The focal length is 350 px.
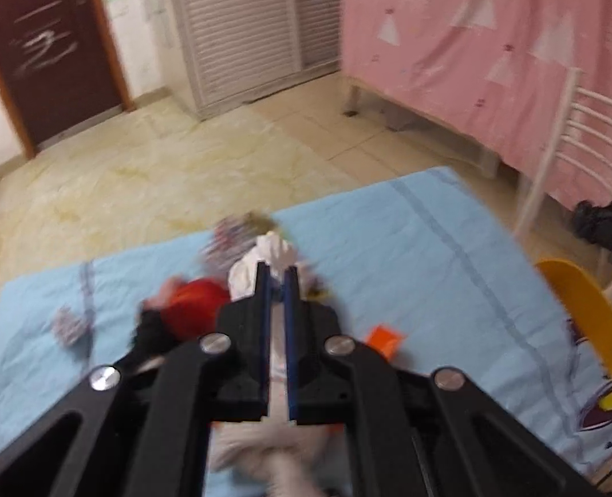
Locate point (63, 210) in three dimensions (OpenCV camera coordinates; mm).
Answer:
(-1248, -155, 1513)

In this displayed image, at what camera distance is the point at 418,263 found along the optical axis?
333 mm

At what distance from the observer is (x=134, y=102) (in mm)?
2162

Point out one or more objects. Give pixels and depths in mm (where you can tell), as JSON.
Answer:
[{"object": "white crumpled tissue", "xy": [270, 256]}, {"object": "blue mat", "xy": [442, 245], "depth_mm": 344}]

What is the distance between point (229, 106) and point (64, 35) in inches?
49.20

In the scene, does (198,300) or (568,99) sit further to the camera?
(568,99)

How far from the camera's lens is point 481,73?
1.166m

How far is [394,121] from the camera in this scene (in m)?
1.795

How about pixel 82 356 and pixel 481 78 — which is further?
pixel 481 78

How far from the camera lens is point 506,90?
1118 mm

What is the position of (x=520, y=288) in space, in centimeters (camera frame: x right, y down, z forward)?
(21.3, 4.7, 30.3)

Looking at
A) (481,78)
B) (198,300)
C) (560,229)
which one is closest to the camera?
(198,300)

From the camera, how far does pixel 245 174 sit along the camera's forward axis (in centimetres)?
162.4

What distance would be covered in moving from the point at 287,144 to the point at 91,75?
1478 millimetres

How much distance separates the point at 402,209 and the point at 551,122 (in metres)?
1.114

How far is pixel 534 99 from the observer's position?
1044 mm

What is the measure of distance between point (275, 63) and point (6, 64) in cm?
183.5

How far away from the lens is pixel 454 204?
0.379m
